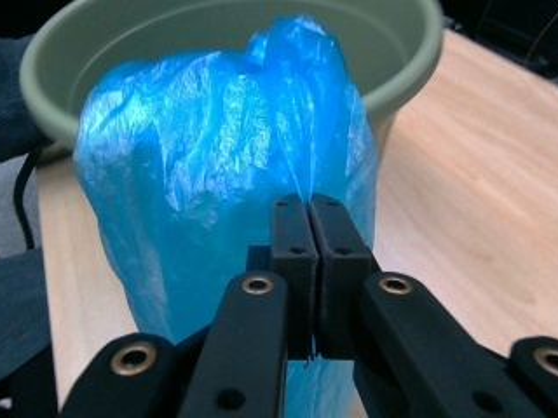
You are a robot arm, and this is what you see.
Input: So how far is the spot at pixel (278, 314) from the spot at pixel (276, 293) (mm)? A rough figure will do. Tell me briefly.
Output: About 6 mm, straight-line.
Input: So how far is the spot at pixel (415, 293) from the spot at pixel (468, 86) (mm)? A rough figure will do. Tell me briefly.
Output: About 487 mm, straight-line.
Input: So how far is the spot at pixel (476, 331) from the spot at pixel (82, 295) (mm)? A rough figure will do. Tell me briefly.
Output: About 319 mm, straight-line.
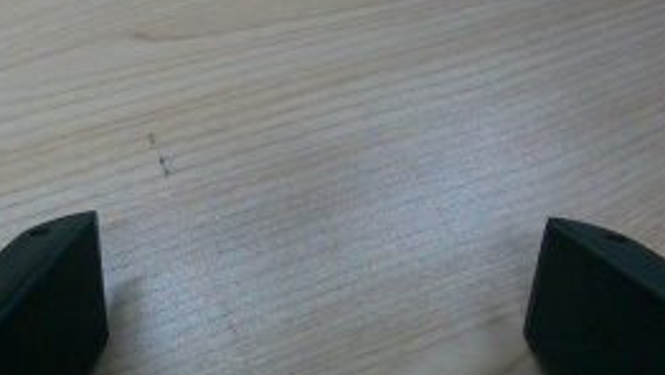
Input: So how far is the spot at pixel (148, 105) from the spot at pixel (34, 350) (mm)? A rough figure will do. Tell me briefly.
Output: About 72 mm, straight-line.
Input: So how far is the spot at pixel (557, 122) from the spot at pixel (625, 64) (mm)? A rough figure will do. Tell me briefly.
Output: About 27 mm, straight-line.
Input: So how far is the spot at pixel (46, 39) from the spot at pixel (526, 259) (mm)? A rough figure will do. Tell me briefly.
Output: About 120 mm, straight-line.
